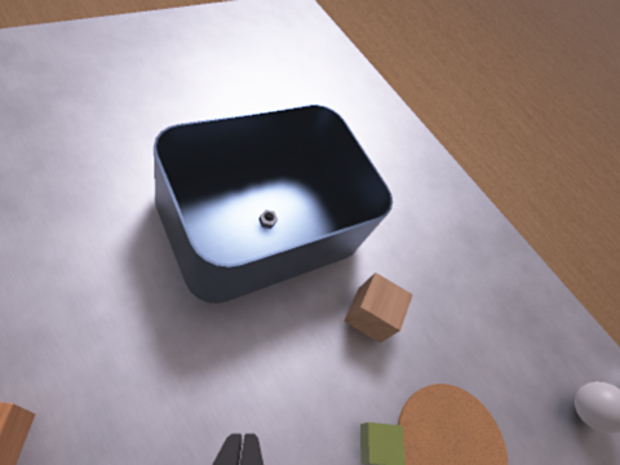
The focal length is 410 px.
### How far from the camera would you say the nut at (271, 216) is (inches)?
15.5 inches or so.

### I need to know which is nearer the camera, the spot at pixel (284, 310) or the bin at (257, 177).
The spot at pixel (284, 310) is closest.

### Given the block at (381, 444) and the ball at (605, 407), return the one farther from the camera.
The ball, I'd say.

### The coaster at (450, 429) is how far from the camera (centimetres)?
Close to 34.6 centimetres.

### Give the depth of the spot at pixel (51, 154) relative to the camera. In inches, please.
Approximately 14.2 inches.

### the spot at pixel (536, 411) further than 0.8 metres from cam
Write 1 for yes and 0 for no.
0

